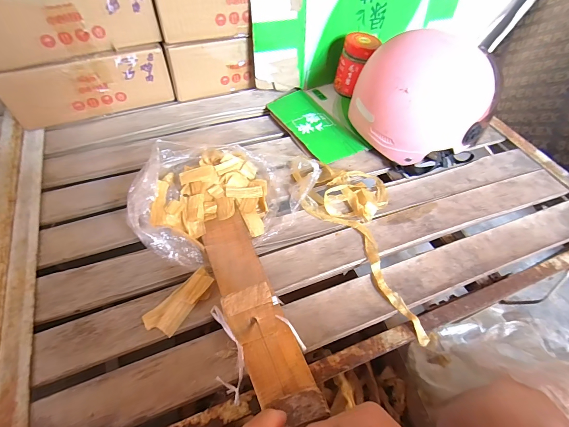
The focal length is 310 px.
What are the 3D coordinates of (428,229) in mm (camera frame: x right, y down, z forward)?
(216, 24, 459)

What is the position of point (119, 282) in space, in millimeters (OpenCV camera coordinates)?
(-210, 87, 388)

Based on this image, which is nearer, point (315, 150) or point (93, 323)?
point (93, 323)

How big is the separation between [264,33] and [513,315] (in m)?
0.883

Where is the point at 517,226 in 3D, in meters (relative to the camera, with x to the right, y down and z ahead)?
(0.364, 0.020, 0.478)

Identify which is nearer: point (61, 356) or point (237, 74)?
point (61, 356)

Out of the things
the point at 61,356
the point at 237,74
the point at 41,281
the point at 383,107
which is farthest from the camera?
the point at 237,74

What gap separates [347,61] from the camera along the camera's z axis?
0.601m

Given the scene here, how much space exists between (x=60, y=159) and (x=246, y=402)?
1.589 feet

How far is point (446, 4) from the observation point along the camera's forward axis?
0.721m

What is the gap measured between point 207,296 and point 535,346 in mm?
462

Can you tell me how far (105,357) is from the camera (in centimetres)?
34.5

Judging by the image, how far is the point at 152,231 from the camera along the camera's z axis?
0.375m

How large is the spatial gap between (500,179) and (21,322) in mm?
741

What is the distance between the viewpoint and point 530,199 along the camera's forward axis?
51.6cm

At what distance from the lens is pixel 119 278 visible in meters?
0.391

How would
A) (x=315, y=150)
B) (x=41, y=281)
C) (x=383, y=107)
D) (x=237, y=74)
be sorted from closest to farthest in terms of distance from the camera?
(x=41, y=281) < (x=383, y=107) < (x=315, y=150) < (x=237, y=74)

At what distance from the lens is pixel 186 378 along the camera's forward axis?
334mm

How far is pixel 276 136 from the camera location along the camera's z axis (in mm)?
578

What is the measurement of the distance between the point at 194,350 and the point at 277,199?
234 millimetres

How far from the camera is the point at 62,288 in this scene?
1.251 feet

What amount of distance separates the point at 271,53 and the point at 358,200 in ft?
1.093
